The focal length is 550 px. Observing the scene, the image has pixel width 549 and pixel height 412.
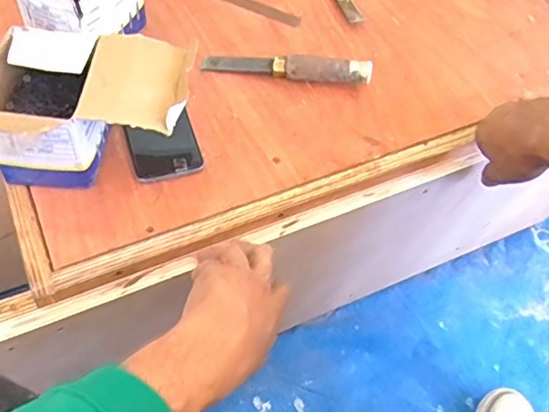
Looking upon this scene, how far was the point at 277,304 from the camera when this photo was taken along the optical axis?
485mm

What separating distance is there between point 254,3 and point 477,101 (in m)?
0.317

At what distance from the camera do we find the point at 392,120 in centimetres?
66.2

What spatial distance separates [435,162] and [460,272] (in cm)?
34.5

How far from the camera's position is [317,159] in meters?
0.617

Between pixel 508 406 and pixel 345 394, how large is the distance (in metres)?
0.221

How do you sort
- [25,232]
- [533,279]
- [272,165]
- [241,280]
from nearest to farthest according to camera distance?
[241,280], [25,232], [272,165], [533,279]

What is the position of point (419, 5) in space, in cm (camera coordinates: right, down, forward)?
(20.1, -28.0, 78.7)

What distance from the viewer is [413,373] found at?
0.831 metres

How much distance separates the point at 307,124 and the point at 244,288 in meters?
0.262

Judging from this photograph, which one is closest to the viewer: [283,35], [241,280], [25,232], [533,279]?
[241,280]

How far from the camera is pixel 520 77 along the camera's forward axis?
72.3cm

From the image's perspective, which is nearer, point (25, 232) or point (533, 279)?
point (25, 232)

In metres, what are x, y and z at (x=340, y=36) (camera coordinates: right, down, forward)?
(0.086, -0.222, 0.735)

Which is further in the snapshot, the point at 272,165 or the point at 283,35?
the point at 283,35

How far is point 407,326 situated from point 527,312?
0.652 feet

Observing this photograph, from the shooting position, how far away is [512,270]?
3.030ft

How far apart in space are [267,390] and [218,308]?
435mm

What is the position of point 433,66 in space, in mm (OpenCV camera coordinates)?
(203, -179, 724)

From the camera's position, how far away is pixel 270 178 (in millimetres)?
596

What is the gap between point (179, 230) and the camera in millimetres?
555

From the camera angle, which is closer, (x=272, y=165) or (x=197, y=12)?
(x=272, y=165)

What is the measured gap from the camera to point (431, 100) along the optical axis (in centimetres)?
68.1
